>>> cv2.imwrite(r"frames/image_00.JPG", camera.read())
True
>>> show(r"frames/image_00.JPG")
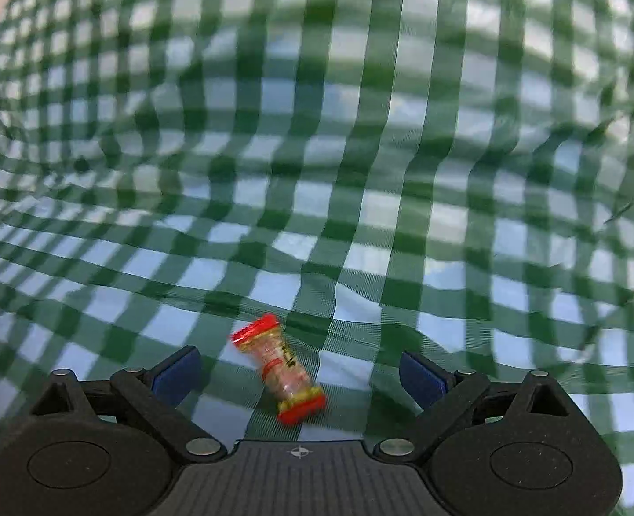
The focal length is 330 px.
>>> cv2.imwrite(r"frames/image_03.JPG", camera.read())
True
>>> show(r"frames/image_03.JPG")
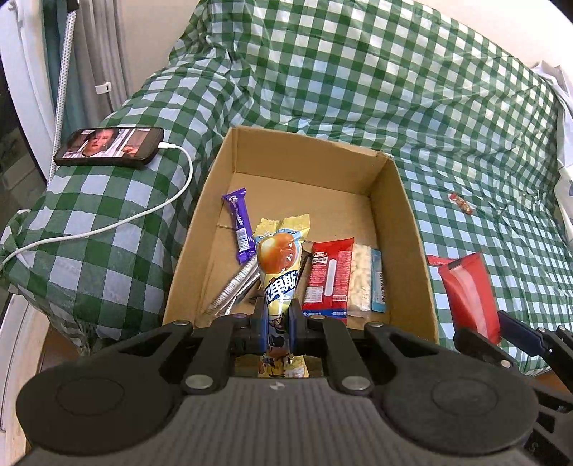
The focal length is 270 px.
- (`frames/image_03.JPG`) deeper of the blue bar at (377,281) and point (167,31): point (167,31)
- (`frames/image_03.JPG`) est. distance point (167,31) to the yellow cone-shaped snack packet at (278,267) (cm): 93.1
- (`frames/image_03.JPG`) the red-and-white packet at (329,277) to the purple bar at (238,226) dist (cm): 14.5
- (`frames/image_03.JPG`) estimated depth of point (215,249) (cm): 37.2
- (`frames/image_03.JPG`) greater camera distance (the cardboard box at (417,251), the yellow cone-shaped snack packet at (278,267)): cardboard box
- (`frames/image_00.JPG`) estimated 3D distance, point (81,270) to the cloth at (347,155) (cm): 25.6
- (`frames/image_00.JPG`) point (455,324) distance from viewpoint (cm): 19.2
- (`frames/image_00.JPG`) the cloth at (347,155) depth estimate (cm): 27.2
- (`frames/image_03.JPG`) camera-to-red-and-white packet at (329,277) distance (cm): 34.1
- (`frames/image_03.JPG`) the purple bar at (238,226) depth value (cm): 37.3
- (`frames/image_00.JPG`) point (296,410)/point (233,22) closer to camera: point (296,410)
